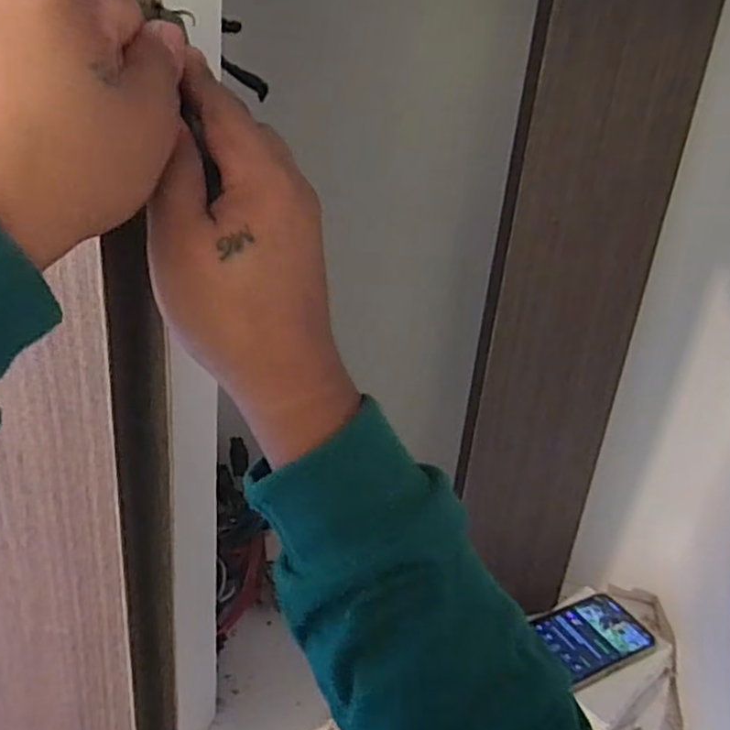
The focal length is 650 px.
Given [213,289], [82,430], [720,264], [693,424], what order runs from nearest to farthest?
[213,289] → [82,430] → [720,264] → [693,424]

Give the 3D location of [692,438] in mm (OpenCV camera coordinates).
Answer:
(344, 78, 679)

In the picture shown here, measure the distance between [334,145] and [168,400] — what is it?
1.285 feet

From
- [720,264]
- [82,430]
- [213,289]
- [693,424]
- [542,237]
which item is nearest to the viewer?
[213,289]

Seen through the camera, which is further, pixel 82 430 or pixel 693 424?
pixel 693 424

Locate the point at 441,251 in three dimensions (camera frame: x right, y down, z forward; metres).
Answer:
(0.074, -0.110, 0.639)

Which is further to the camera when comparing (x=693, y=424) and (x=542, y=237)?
(x=693, y=424)

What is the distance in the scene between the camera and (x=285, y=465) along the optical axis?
270 mm

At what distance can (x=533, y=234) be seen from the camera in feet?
1.755

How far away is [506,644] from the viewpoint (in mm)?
285

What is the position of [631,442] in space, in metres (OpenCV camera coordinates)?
(0.280, 0.083, 0.679)

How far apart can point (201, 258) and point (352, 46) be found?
0.457m

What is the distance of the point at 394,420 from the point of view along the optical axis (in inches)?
27.07

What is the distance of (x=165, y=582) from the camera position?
415 millimetres

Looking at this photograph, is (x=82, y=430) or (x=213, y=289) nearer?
(x=213, y=289)

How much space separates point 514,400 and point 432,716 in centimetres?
36.8

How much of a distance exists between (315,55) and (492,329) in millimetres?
314

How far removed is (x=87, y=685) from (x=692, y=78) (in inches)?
25.67

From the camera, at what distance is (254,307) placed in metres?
0.252

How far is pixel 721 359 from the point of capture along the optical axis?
2.100 ft

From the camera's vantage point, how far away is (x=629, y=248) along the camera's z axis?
1.886 feet

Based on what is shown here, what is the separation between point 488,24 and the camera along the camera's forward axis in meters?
0.559

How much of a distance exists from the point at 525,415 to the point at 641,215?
0.663 ft
